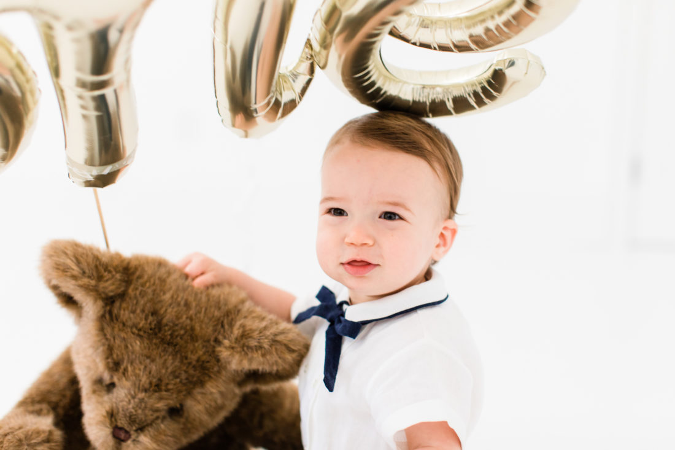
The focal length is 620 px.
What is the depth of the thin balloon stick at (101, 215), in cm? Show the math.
Edges: (94, 188), (108, 250)
Physical size ≈ 7.9 cm
Apparent size = sqrt((108 - 94)^2 + (250 - 188)^2) = 64 px
Distance from the camera = focal length * physical size / apparent size = 620 * 7.9 / 64 = 76.5 cm
